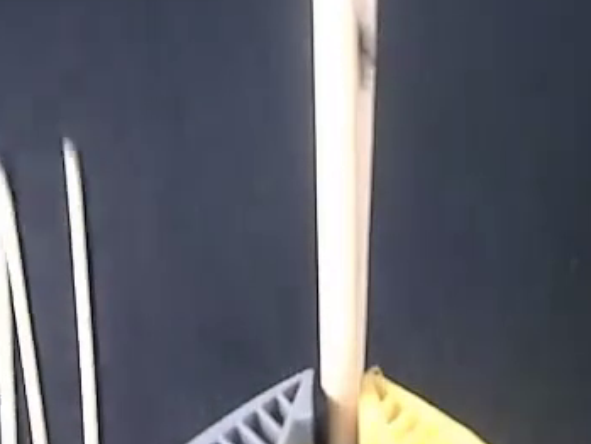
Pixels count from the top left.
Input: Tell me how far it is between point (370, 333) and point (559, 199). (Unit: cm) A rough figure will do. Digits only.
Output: 10
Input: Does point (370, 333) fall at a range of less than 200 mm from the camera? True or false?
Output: False.
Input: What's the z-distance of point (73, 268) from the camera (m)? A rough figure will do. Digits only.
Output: 0.38
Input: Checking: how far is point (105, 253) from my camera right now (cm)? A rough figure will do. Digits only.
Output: 38
